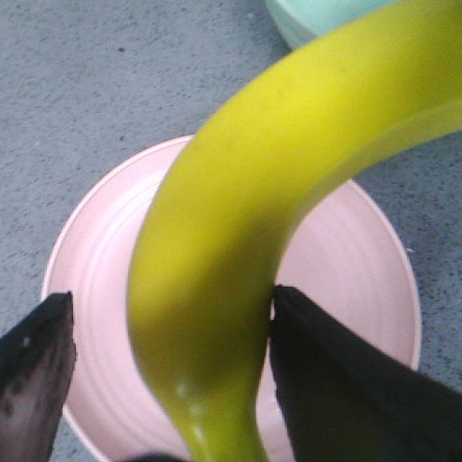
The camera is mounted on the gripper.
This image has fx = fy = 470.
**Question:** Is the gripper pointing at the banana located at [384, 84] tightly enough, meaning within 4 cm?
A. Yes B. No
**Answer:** B

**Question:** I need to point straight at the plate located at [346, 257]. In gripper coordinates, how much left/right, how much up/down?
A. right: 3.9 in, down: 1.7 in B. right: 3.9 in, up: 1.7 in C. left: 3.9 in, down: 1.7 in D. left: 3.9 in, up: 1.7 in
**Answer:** A

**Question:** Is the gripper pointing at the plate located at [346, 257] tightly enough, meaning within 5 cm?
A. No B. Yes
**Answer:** A

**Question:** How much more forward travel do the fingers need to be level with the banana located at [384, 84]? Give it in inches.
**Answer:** 0.4 in

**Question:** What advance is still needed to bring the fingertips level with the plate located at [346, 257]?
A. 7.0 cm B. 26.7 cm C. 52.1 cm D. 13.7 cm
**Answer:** D

